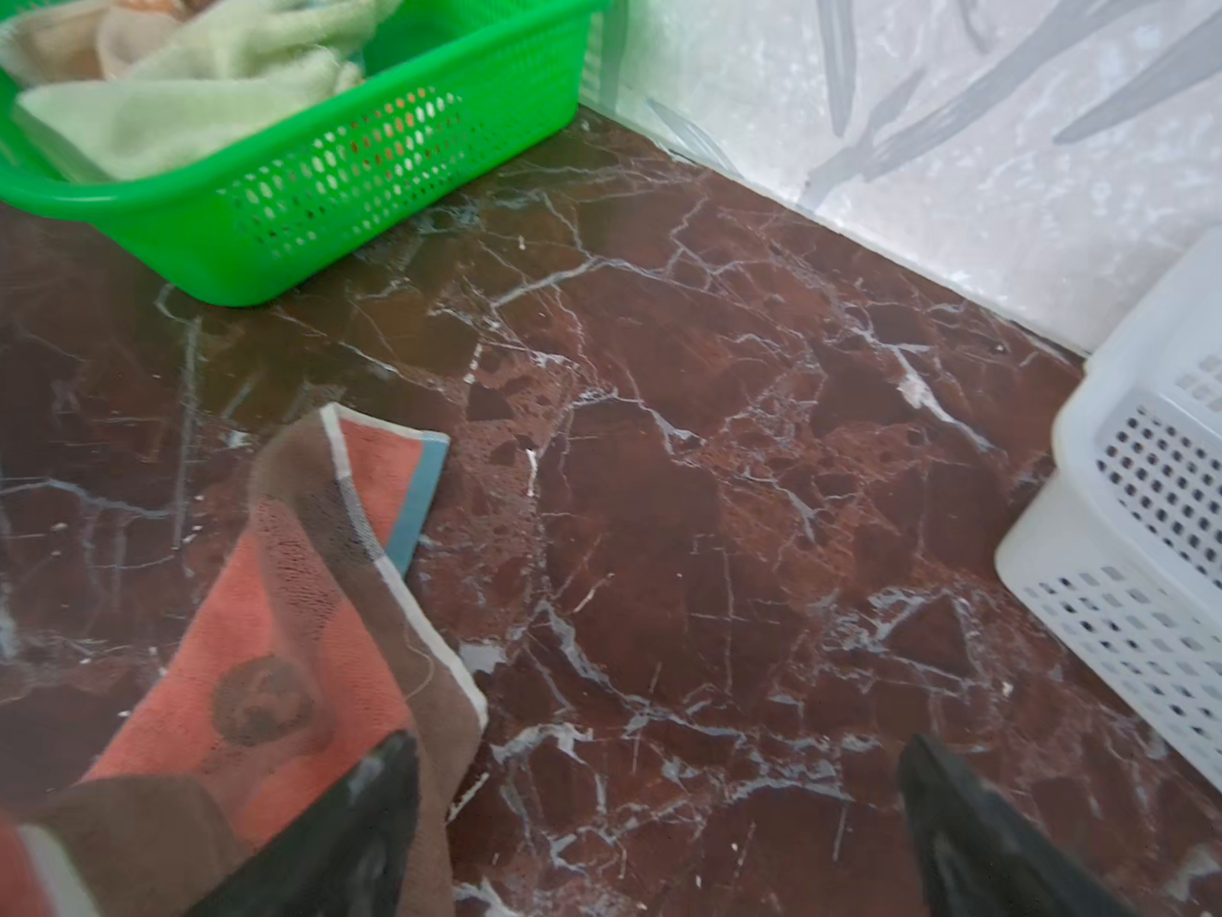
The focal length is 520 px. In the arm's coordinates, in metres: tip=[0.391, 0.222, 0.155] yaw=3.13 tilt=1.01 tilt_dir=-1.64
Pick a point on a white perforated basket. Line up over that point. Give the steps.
White perforated basket: at (1209, 507)
Spot straight below the gripper: (615, 777)
Offset right in the picture ≈ 0.347 m
Offset up in the picture ≈ 0.128 m
Picture right, in the arm's axes = (cos(yaw), sin(yaw)) = (cos(3.13), sin(3.13)) = (-1.000, 0.012)
Picture up, in the arm's axes = (-sin(yaw), cos(yaw)) = (-0.012, -1.000)
Move = offset right * picture right + offset up * picture up = 0.347 * (-1.000, 0.012) + 0.128 * (-0.012, -1.000) = (-0.349, -0.124) m
Target = tip + move = (0.391, 0.222) + (-0.349, -0.124) = (0.042, 0.098) m
Distance to move = sqrt((-0.349)^2 + (-0.124)^2) = 0.370 m
Lined up before the move (within 0.02 m)? 0.370 >= 0.02, so no
